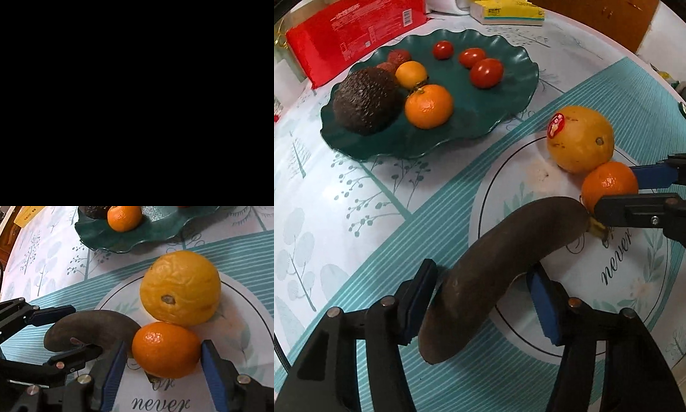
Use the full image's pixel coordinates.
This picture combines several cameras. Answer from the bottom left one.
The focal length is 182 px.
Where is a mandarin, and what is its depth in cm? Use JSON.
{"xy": [166, 349], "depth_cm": 10.6}
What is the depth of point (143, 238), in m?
0.177
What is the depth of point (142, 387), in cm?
14.2
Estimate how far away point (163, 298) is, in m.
0.113
